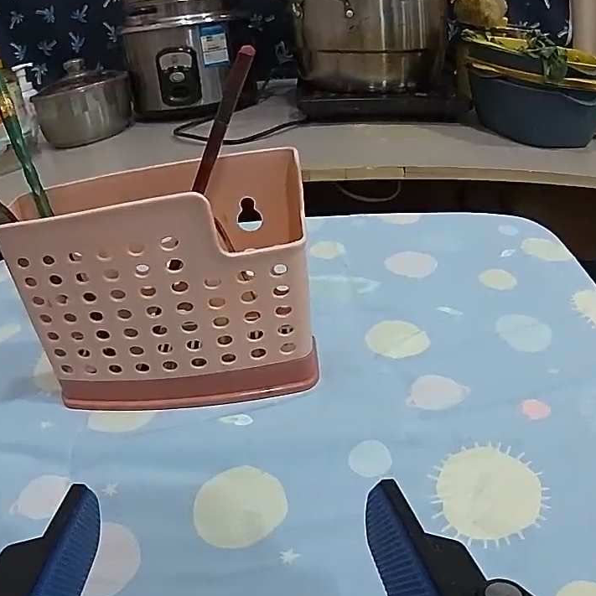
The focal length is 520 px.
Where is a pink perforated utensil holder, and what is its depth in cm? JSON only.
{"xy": [159, 305], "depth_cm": 30.4}
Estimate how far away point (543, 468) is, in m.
0.26
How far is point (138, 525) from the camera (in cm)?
28.0
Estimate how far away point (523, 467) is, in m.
0.26
